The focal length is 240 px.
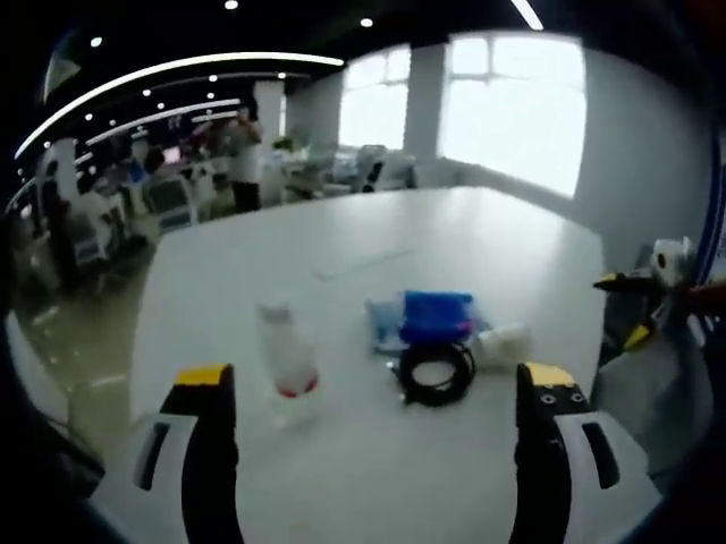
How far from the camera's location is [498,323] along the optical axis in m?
0.422

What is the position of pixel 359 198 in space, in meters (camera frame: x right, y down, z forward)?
(-0.067, -0.327, 1.117)

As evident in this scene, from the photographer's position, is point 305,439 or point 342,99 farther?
point 342,99

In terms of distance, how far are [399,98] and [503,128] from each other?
67.64 inches

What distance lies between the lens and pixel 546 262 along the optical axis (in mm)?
675

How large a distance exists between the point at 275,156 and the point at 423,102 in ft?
7.134

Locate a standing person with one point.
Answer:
(244, 147)

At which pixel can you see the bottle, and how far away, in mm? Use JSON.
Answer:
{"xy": [289, 364], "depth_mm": 193}

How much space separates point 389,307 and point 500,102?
2727 millimetres

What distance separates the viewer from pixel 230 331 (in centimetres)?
35.6

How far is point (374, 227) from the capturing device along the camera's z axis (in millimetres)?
808

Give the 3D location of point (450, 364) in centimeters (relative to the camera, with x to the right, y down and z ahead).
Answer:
(12.0, 14.9, 33.7)

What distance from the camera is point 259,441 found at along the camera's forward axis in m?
0.207

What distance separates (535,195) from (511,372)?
2.356m

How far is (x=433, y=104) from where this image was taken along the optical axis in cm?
247.5

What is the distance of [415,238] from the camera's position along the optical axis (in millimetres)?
749

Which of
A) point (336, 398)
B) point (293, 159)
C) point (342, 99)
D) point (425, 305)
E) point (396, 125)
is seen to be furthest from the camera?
point (342, 99)

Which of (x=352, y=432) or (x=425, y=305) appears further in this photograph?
(x=425, y=305)

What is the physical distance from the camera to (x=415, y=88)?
101.00 inches
